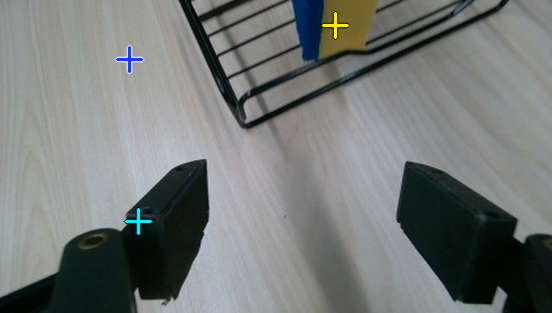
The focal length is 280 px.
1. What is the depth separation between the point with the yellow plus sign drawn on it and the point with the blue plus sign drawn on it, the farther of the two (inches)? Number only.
3.4
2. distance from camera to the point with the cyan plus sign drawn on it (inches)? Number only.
2.5
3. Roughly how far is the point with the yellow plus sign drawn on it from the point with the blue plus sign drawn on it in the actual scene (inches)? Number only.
6.7
